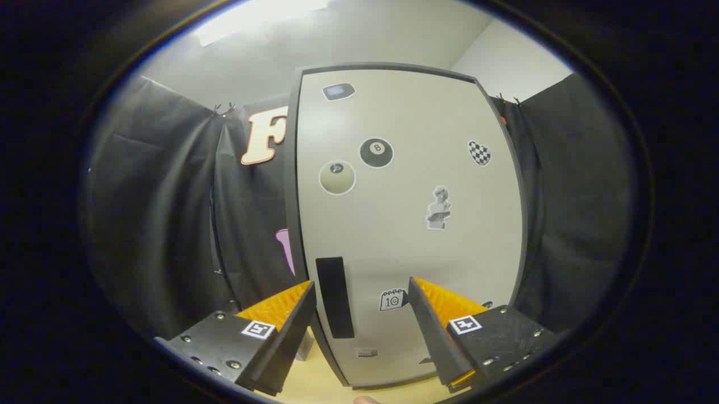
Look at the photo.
Operator: Is the point at <262, 155> in front of the point at <401, 234>, as seen from the camera? (Y/N)
Robot: N
Operator: Compute the depth of the point at <339, 189> in camera coordinates. (in cm)
Robot: 25.0 centimeters
Operator: What's the camera's distance to the point at <263, 105> (cm)?
Robot: 73.8 centimeters
Operator: At what distance from the camera does the point at <234, 154> appear (cm)?
Robot: 70.6 centimeters
Operator: Is the gap between the camera and the point at <319, 81> smaller than 60 centimeters? (Y/N)
Robot: Y
Operator: how far apart the point at <263, 105> and the point at <262, 155>
(in cm)
Robot: 34.4 centimeters
